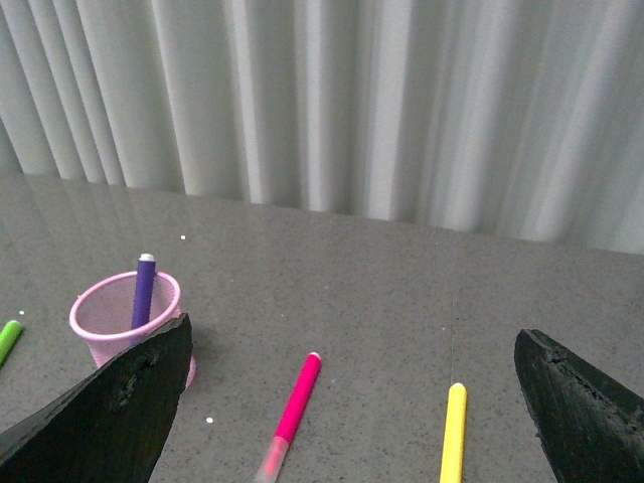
[request] Sideways and up-down adjustment to point the claw at the yellow marker at pixel (457, 401) (mm)?
[reply] right: 112, down: 228
